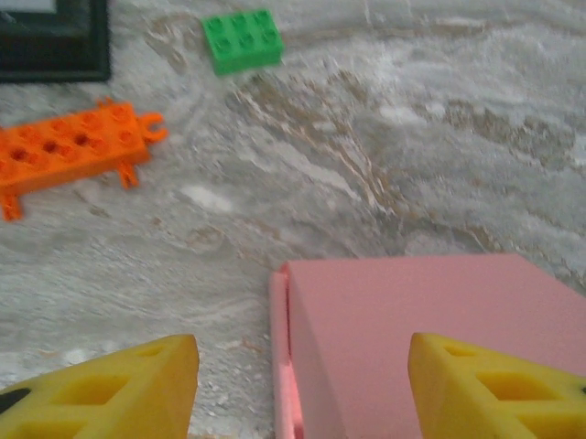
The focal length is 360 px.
(1) 10 centimetres forward along the gripper axis — would that still leave it short of the green brick? Yes or no?
Solution: yes
(2) State the lateral offset of the green brick with respect to the gripper tips. I need it in centimetres. Tell me briefly.
Solution: Roughly 3.9 centimetres to the left for the green brick.
(3) To line the tool tip up with the green brick, do you move up or down in the image? Tell me briefly.
Solution: Up from the camera's view.
